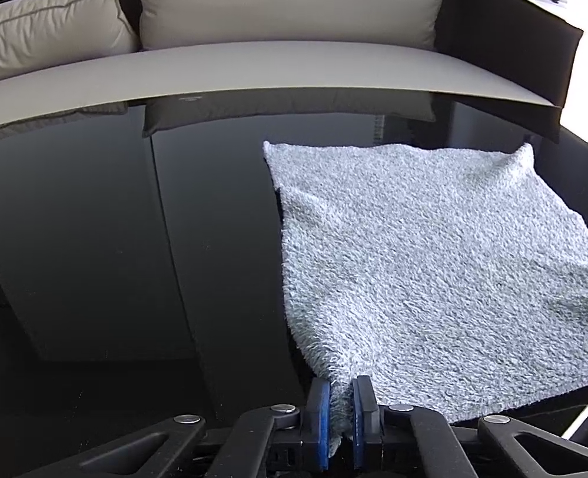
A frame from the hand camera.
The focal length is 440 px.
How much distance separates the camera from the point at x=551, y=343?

about 0.191 meters

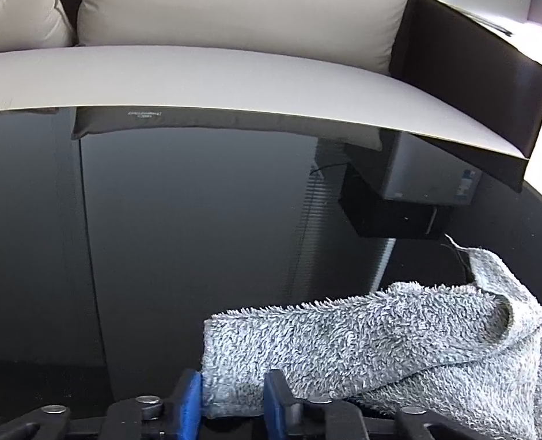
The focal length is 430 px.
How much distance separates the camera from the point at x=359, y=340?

about 0.169 meters

